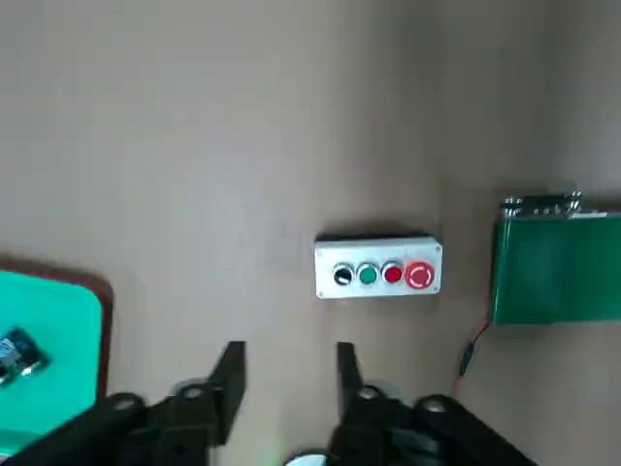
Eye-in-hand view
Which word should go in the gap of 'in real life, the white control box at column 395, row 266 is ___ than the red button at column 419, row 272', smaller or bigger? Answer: bigger
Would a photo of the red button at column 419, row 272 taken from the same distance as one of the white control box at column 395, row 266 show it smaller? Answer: yes
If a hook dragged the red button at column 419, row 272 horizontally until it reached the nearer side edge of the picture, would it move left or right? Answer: right
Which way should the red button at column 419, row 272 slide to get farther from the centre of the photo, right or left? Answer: right
